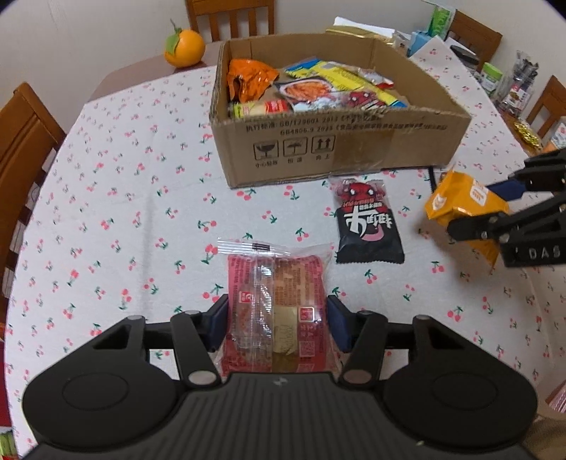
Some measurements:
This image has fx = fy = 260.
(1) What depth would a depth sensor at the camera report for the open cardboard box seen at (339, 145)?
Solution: 21.2 centimetres
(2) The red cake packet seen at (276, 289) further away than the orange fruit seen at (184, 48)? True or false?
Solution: false
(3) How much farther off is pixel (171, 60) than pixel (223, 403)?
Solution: 32.5 centimetres
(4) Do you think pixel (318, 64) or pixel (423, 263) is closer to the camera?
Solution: pixel (423, 263)
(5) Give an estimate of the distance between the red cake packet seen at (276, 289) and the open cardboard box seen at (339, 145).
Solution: 13.8 centimetres
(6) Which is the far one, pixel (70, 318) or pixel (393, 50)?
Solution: pixel (393, 50)
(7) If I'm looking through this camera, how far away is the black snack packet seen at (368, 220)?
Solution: 20.5 centimetres
